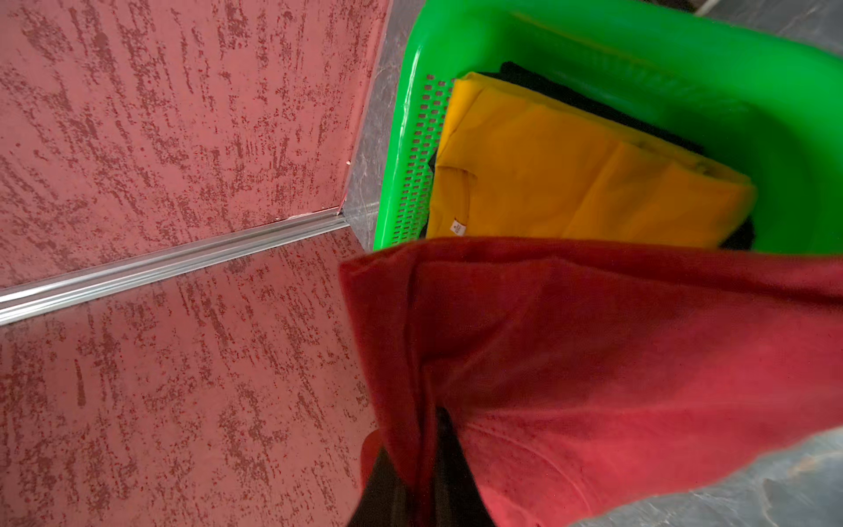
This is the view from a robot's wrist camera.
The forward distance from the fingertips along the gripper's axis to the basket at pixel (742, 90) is 0.068 m.
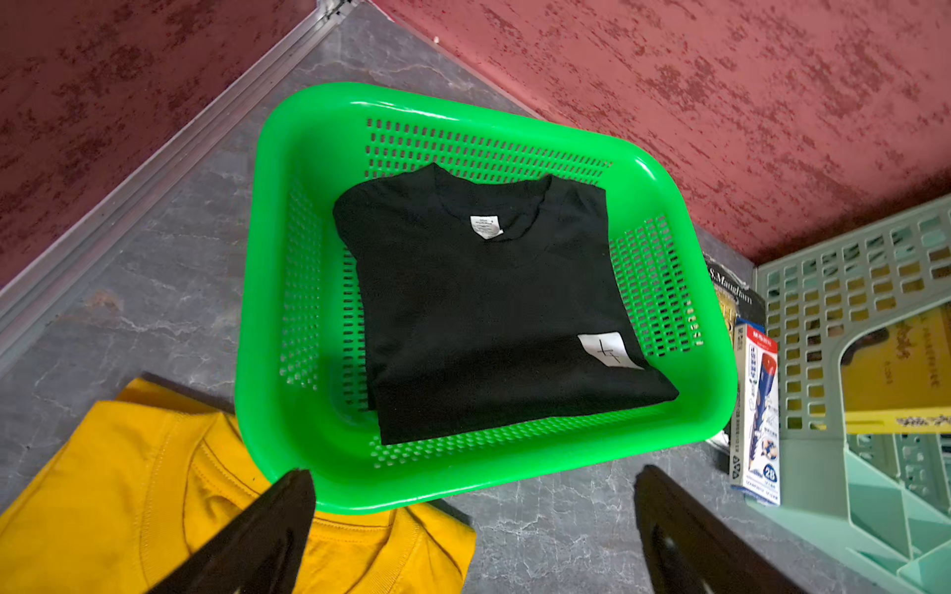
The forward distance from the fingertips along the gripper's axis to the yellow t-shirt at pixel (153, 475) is 0.076 m.
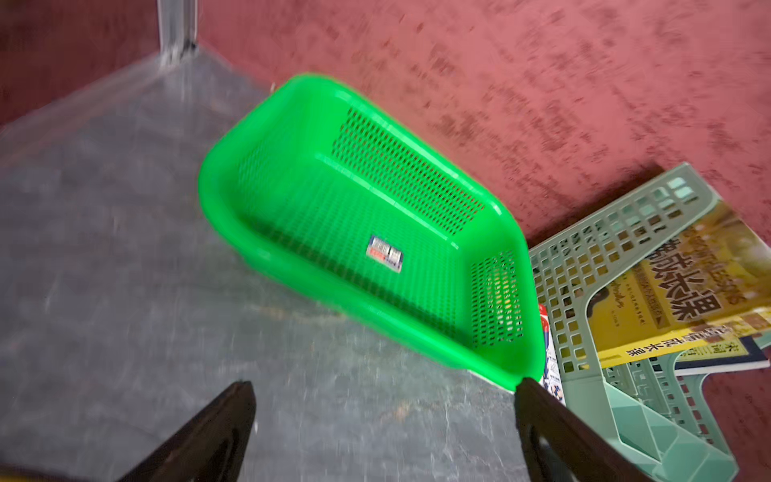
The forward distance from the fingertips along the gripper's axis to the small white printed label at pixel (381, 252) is 0.272 m.
